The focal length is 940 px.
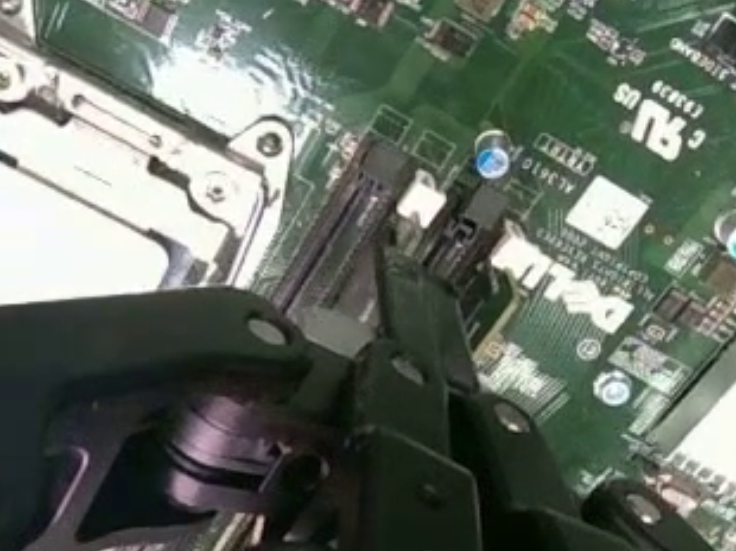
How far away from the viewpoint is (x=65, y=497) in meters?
0.096

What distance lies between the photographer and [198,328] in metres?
0.111

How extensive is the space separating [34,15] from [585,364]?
13.5 cm

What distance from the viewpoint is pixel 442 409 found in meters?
0.127

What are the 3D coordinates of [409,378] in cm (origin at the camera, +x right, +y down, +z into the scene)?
(0.6, 1.4, 12.9)

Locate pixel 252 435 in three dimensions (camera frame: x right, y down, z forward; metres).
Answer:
(-0.014, 0.020, 0.114)

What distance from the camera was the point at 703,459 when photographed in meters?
0.211

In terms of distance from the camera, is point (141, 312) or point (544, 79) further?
point (544, 79)

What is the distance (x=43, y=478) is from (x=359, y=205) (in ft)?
0.411

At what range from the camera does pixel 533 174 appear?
0.193 m

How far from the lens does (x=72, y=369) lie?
0.091m

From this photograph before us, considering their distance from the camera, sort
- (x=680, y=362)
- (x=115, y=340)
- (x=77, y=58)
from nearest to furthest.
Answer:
(x=115, y=340) < (x=77, y=58) < (x=680, y=362)

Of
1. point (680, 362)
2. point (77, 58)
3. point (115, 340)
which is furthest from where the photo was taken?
point (680, 362)

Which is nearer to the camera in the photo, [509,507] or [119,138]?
[509,507]

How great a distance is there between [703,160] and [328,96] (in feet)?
0.247

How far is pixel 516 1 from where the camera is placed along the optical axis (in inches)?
7.06

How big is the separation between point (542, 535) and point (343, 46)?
11.1cm

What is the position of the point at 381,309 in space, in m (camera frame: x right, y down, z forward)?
(0.002, 0.006, 0.149)

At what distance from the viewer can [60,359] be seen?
0.301 ft

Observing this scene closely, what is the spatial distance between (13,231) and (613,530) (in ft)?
0.441

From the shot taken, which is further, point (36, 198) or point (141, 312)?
point (36, 198)

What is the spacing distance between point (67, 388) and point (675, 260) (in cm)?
14.6

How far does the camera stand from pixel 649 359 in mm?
210
